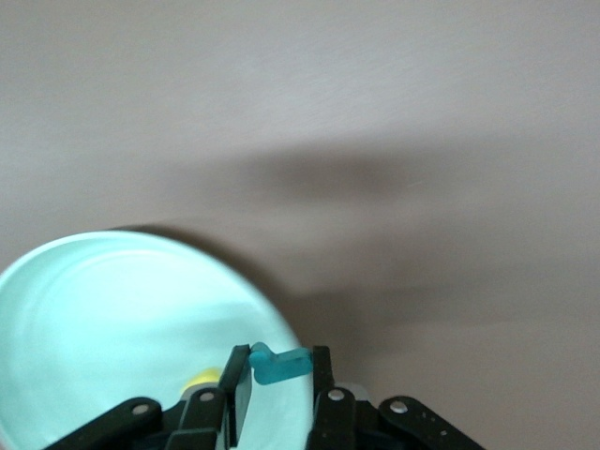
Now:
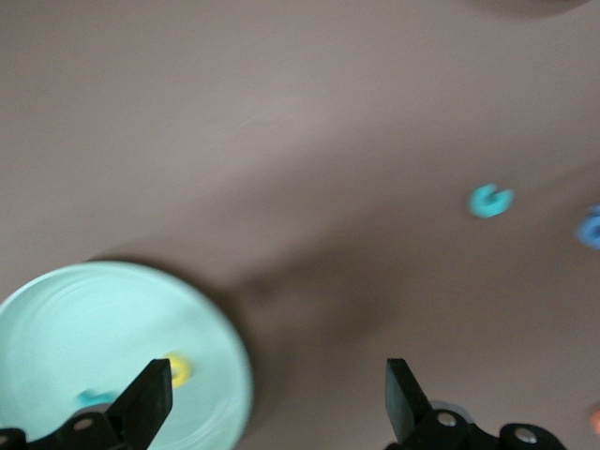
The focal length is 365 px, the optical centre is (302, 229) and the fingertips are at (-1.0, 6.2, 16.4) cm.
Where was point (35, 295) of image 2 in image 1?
[48, 264]
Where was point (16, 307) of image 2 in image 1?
[24, 278]
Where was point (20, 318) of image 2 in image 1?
[28, 294]
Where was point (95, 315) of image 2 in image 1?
[112, 301]
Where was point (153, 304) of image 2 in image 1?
[184, 295]
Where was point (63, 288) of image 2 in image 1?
[82, 260]
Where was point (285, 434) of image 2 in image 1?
out of view
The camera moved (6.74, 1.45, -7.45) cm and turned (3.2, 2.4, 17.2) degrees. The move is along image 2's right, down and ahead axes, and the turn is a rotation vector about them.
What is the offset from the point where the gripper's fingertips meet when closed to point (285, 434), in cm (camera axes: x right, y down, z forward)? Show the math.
Match in image 1: out of view, so can't triangulate
Depth by eye ~ 31.1 cm
Right of the camera ~ -1.5 cm
Down from the camera ~ 17.7 cm
Offset = (right, down, depth) - fingertips = (-1.5, 17.7, 31.1) - (-1.0, 6.2, 16.4) = (-0.5, 11.5, 14.7) cm
Between the fingers? no
